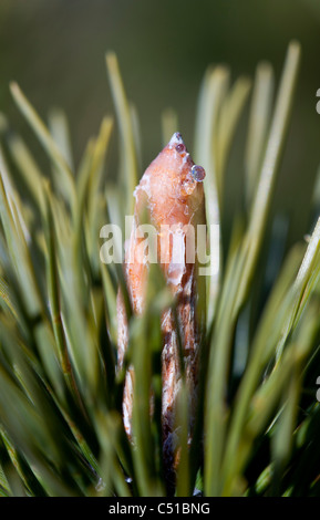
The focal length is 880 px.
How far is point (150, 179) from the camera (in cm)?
6.2
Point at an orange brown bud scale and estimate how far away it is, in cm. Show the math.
Pixel: (167, 209)
Edge pixels: (167, 478), (177, 133)
Span in the image = sqrt((177 - 167)^2 + (478 - 133)^2) = 345 px
True span: about 2.4 cm
Depth = focal length * true span / span in the image = 880 * 2.4 / 345 = 6.1 cm
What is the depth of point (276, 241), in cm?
8.0
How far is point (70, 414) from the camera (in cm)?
6.1
